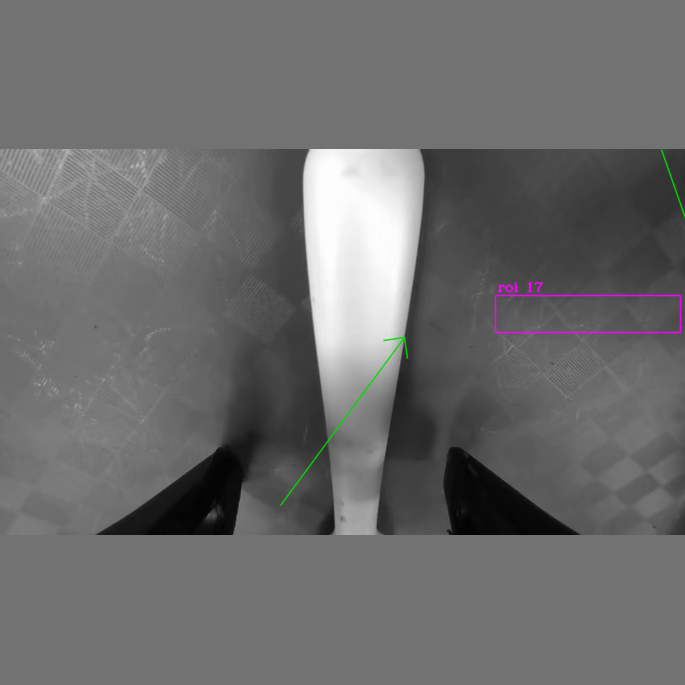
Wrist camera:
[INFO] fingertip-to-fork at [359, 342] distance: 1.6 inches
